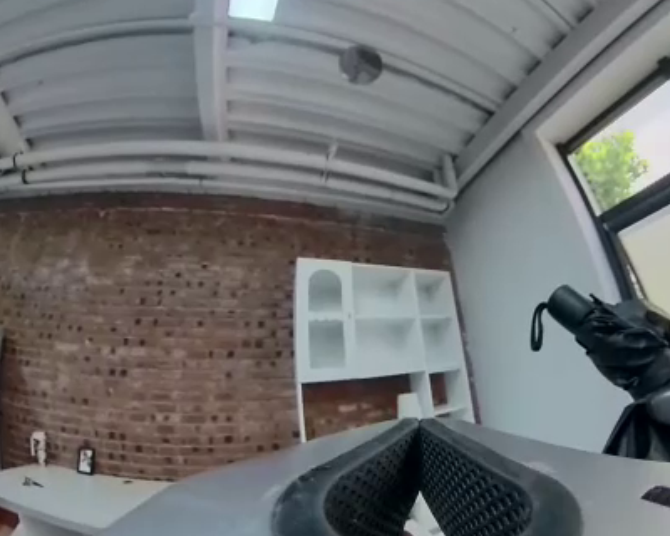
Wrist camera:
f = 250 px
[INFO] distance camera to the umbrella seen at (628, 340): 0.11 m
[INFO] the spot at (434, 245) distance from viewpoint: 2.09 m
[INFO] depth reading for the spot at (436, 215): 2.04 m
[INFO] real distance the spot at (436, 215) to the umbrella seen at (628, 340): 2.09 m
[INFO] farther object (the spot at (491, 347) | the spot at (558, 265)): The spot at (491, 347)
